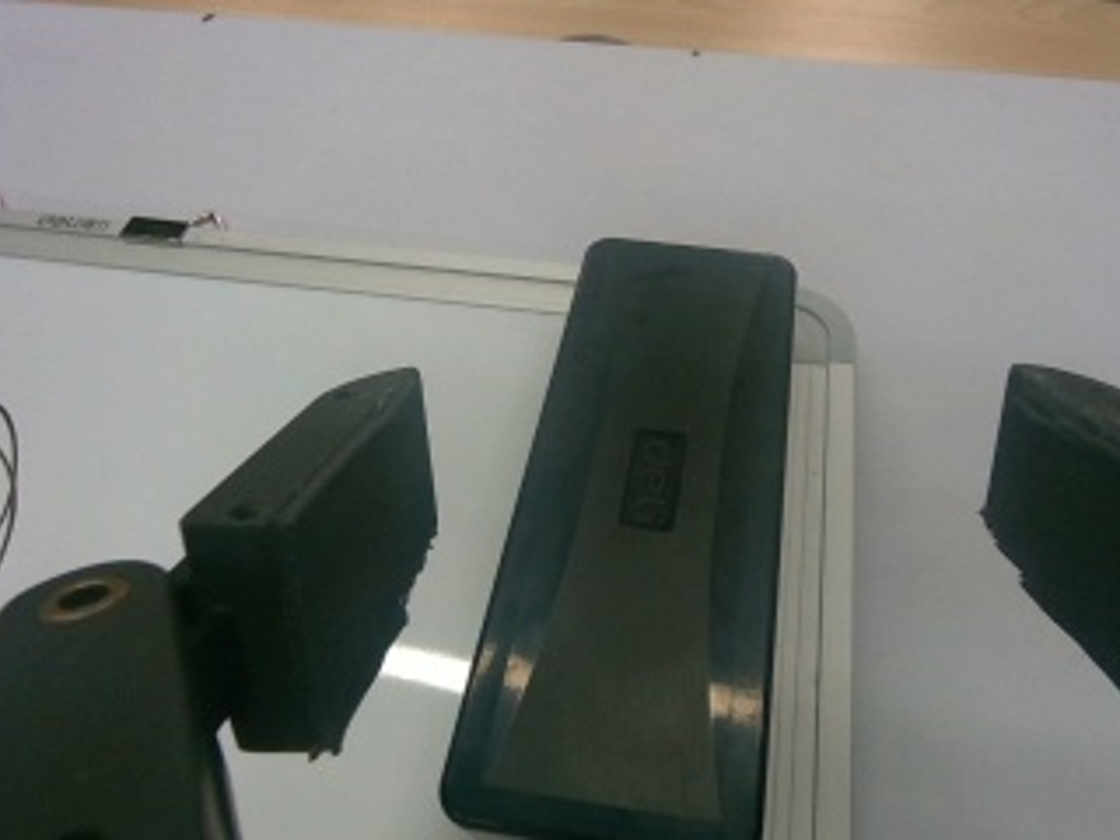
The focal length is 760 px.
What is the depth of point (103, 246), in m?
0.220
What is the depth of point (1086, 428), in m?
0.081
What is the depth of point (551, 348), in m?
0.204
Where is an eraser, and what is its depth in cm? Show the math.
Pixel: (652, 526)
Endpoints: (507, 533), (780, 551)
Apparent size = sqrt((780 - 507)^2 + (551 - 533)^2) = 274 px
True size ≈ 5.0 cm
Depth = focal length * true size / apparent size = 760 * 5.0 / 274 = 13.9 cm
